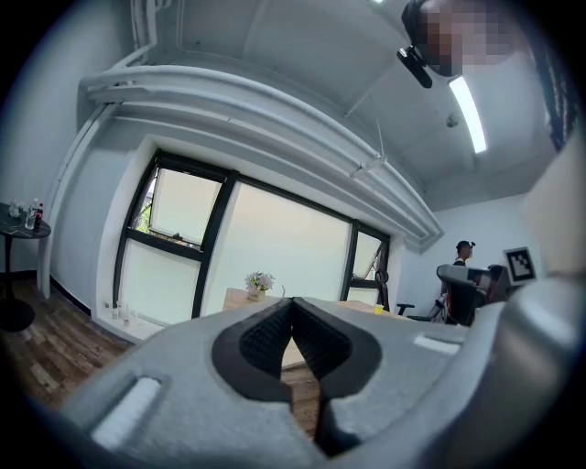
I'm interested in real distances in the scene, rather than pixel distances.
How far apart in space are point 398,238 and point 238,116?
270.0 centimetres

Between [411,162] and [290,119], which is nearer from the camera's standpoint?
[290,119]

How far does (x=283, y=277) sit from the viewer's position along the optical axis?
1.469 m

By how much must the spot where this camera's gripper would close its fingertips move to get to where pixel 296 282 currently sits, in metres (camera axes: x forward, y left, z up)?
(1.408, -0.029, -0.512)

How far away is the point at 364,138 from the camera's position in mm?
1656

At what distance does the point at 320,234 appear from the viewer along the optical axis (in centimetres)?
169.5

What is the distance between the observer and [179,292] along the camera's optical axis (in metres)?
1.039

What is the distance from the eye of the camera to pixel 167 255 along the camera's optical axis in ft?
3.367

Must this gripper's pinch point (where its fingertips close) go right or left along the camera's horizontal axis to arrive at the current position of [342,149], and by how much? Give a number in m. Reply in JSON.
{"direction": "right", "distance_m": 0.408}

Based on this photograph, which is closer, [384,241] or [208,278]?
[208,278]

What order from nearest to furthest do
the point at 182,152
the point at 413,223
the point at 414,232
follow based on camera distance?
the point at 182,152, the point at 413,223, the point at 414,232

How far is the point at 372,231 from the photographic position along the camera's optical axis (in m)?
2.005

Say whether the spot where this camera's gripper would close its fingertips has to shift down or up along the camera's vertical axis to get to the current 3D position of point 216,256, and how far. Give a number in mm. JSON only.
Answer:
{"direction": "down", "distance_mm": 181}

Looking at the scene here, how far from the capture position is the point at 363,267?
2.047m

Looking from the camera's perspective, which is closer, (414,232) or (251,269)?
(251,269)

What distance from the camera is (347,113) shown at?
1.475 m

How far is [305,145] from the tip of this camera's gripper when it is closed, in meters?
1.213

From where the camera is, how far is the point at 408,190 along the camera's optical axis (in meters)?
1.214

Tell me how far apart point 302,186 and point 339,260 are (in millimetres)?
1079

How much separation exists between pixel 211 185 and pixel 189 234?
542mm

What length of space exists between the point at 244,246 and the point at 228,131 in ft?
3.656

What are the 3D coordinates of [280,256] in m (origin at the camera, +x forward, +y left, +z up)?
(1.477, 0.133, -0.251)

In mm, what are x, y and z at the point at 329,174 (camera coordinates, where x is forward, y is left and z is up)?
(1395, -388, 626)

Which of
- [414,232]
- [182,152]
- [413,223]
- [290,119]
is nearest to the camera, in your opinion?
[290,119]

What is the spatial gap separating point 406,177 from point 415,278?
1915 millimetres

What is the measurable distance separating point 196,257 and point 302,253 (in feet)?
3.591

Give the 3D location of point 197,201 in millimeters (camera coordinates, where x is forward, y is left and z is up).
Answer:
(1216, 961, 320)
